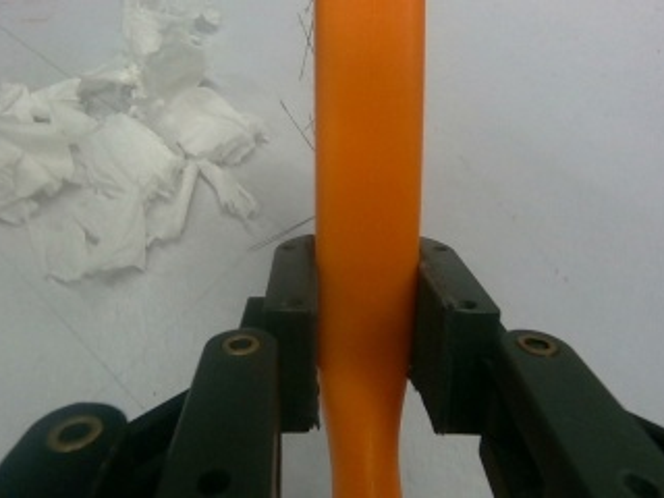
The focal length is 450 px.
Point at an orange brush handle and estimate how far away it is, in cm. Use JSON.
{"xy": [368, 30], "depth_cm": 8.2}
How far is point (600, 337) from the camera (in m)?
0.173
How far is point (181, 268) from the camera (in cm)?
19.6
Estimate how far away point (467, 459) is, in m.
0.150
